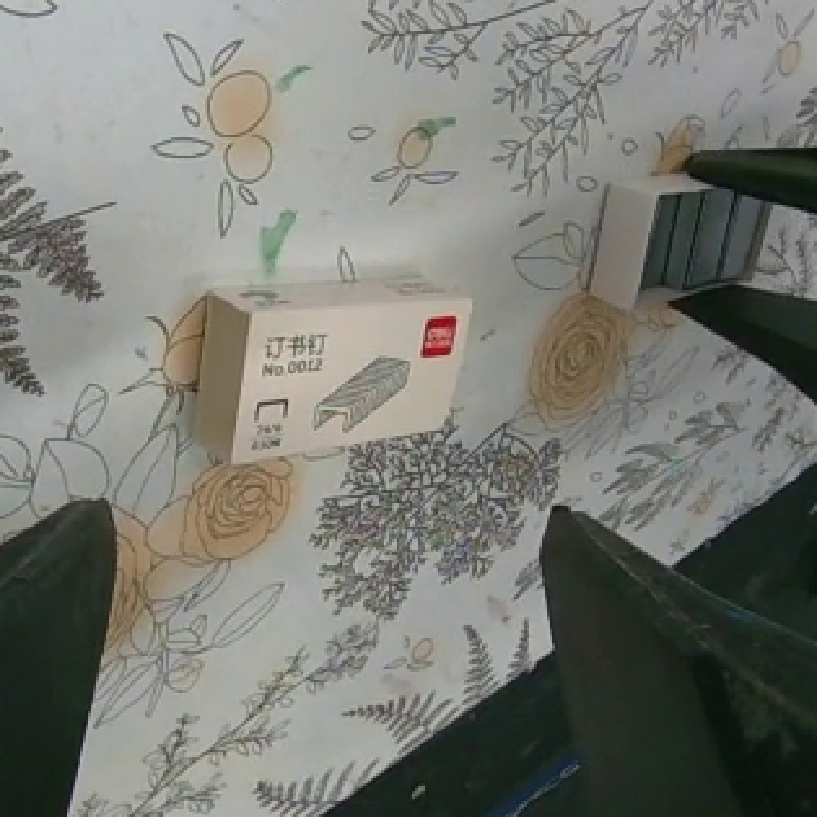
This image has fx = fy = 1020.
Operator: Do you know how wide the small cardboard staple box @ (338, 364) is? Measure in centimeters.
Robot: 3.2
